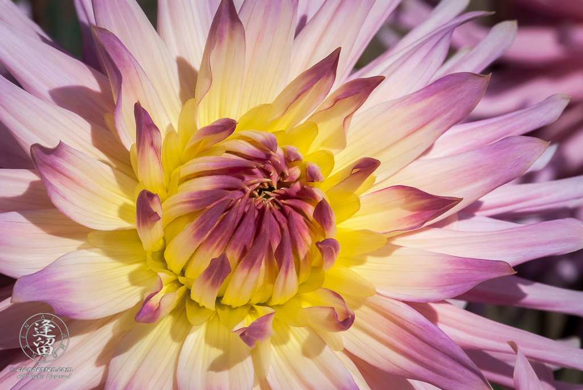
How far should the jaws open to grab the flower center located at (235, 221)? 4.9 centimetres wide.
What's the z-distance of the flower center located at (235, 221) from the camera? Roughly 15.7 centimetres from the viewpoint.
